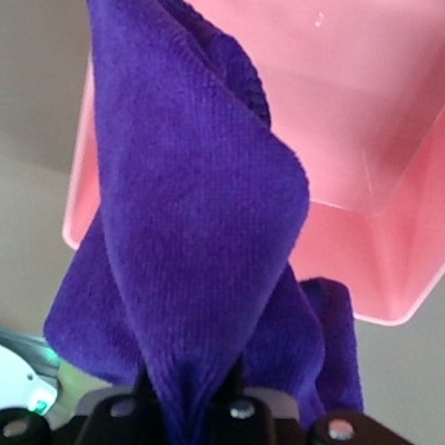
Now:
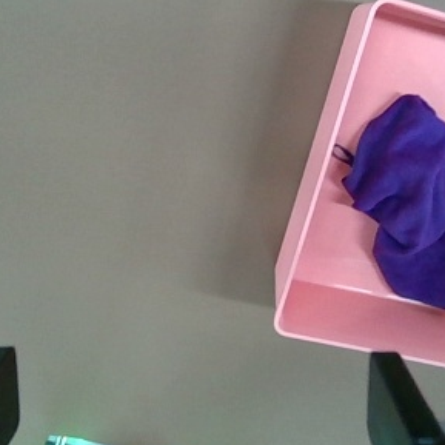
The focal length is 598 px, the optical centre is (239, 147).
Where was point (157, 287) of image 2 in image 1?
out of view
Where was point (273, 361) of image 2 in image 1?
hidden
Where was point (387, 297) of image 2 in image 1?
hidden
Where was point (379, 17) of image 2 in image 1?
out of view
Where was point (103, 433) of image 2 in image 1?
out of view
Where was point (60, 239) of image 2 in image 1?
out of view
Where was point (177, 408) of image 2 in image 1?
[17, 284]
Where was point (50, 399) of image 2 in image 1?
out of view
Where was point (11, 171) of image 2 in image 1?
out of view
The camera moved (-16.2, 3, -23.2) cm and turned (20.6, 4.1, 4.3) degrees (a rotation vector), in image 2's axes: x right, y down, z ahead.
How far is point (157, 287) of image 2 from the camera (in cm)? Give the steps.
Same point in image 1: out of view, so can't triangulate
Depth ≈ 65.6 cm
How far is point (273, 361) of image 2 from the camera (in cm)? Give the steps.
Same point in image 1: hidden, so can't triangulate
Depth ≈ 69.0 cm
